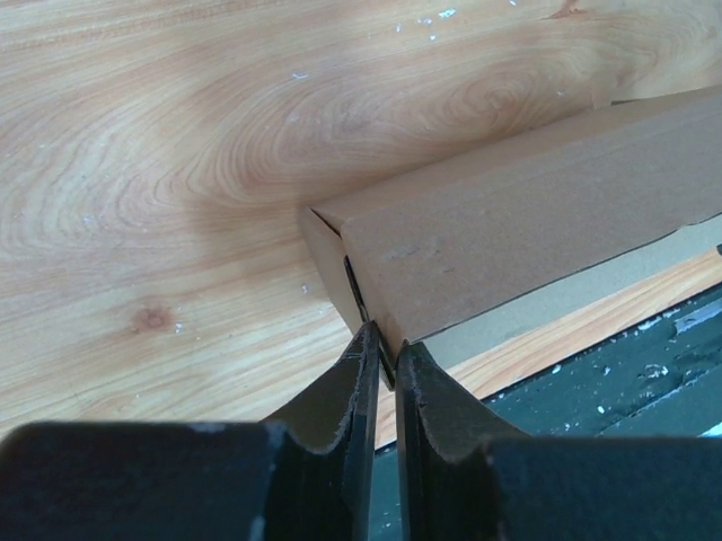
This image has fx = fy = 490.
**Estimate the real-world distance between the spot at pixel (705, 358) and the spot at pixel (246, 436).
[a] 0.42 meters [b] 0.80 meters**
a

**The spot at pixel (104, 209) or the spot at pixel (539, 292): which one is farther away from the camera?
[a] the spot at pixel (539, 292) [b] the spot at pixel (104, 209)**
b

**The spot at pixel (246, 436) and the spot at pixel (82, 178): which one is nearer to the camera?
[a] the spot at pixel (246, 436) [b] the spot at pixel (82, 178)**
a

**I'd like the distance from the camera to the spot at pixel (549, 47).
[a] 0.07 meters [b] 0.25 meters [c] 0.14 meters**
b

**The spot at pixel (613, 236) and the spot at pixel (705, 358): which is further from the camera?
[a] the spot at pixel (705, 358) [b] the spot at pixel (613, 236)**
a

